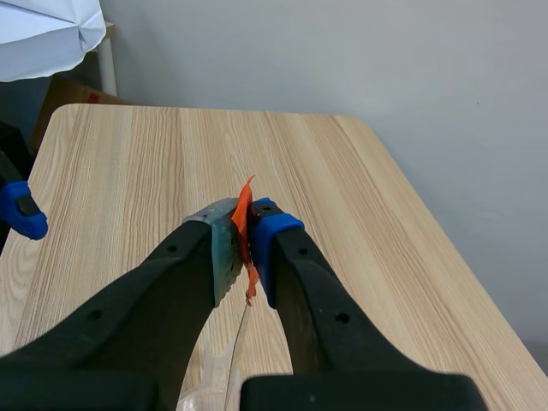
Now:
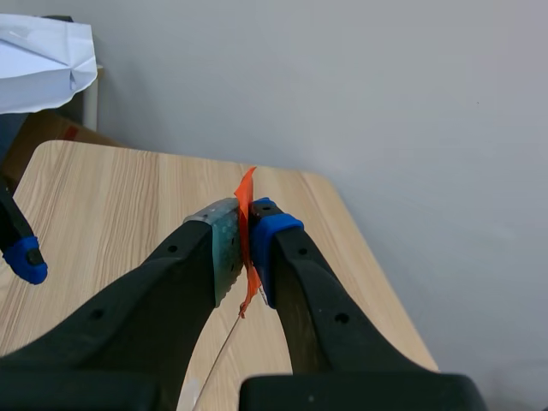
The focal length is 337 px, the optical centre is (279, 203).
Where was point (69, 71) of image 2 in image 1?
[77, 29]
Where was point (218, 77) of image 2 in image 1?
[234, 17]
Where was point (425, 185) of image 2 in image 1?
[479, 116]
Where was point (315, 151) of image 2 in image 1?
[348, 90]
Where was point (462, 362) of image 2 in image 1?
[521, 309]
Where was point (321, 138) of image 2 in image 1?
[354, 74]
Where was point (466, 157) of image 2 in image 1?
[530, 77]
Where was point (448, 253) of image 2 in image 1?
[505, 192]
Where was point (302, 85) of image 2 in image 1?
[328, 13]
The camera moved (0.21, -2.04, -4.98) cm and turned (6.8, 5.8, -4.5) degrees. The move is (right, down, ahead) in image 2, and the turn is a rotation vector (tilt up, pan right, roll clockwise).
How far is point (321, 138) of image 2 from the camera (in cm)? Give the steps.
Match in image 1: (354, 74)
Lens distortion: small
Corrected for the turn = (354, 74) rotated by (-6.8, -5.8, 4.5) degrees = (325, 124)
Parallax in y = 124 - 138 = -14 px
Pixels from centre = 124 - 203 = -79 px
Depth = (focal length * move down - pixels from centre * move ahead) / parallax = (337 * (-2.04) - (-79) * (-4.98)) / (-14) = (-687.48 - 393.42) / (-14) = -1080.9 / (-14) = 77.2 cm
